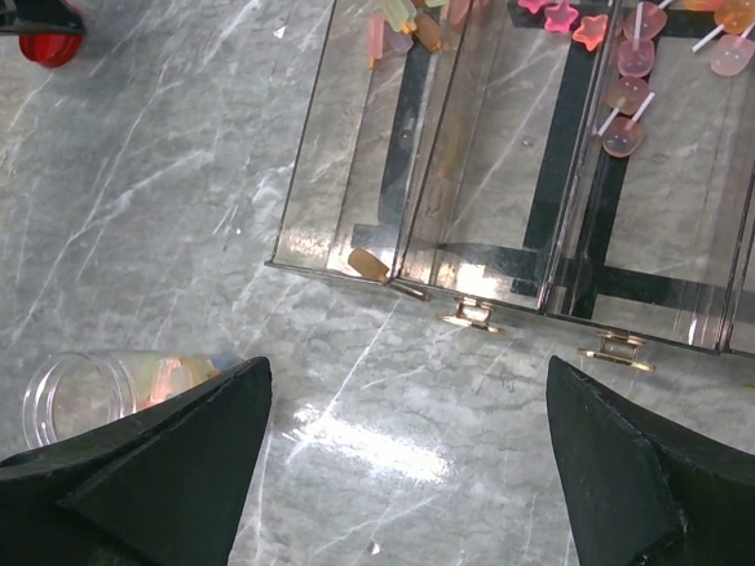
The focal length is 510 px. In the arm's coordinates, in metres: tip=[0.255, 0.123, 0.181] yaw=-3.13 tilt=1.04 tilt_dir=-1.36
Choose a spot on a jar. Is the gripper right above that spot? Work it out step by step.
Jar: pixel (101, 377)
Going straight down, the gripper lands at: (507, 374)
Gap right in the image ≈ -0.213 m
Gap up in the image ≈ -0.003 m
Image right, in the arm's axes = (cos(yaw), sin(yaw)) = (cos(-3.13), sin(-3.13)) = (-1.000, -0.012)
Image up, in the arm's axes = (-sin(yaw), cos(yaw)) = (0.012, -1.000)
Move = gap right * image right + gap up * image up = -0.213 * (-1.000, -0.012) + (-0.003) * (0.012, -1.000) = (0.213, 0.006) m
New position = tip + move = (0.255, 0.123) + (0.213, 0.006) = (0.468, 0.129) m
Distance to move = sqrt(0.213^2 + 0.006^2) = 0.213 m
Lined up (within 0.02 m)? 0.213 >= 0.02, so no
